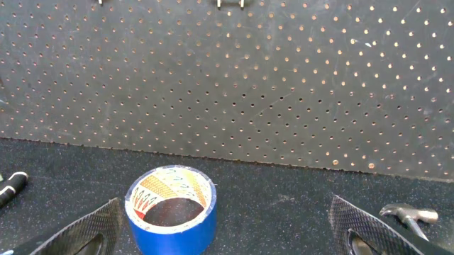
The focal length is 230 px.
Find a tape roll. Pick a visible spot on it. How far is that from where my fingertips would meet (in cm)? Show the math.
Where the fingertips would meet: at (226, 201), depth ≈ 9.9 cm
Tape roll: at (171, 183), depth ≈ 27.9 cm
Ahead = object depth - fingertip depth = 27.9 - 9.9 = 18.0 cm
Right of the fingertips ≈ -6.5 cm
Down from the fingertips ≈ 3.4 cm
Distance = √(ahead² + right² + down²) = √(18.0² + (-6.5)² + 3.4²) = 19.4 cm
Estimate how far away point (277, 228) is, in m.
0.259
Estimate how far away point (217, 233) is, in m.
0.253
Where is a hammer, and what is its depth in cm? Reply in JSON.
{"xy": [408, 214], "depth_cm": 26.1}
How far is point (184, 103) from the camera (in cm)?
33.4
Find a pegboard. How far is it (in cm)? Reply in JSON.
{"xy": [289, 82], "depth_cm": 30.3}
